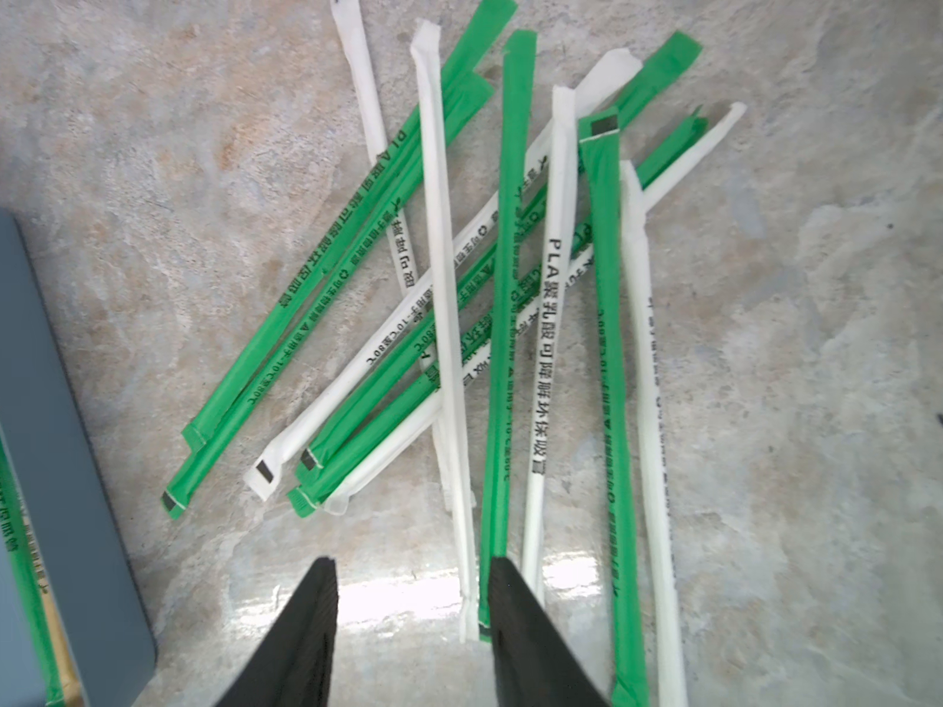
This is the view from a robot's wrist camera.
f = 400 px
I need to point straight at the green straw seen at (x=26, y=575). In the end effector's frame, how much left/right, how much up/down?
left 20.0cm, down 9.5cm
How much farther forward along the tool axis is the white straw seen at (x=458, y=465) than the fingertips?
7.1cm
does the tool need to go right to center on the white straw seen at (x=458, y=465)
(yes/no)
yes
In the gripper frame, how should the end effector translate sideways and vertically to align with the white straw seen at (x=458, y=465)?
right 1.5cm, down 2.9cm
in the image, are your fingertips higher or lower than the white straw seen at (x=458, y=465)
lower
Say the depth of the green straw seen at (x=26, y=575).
19.9cm
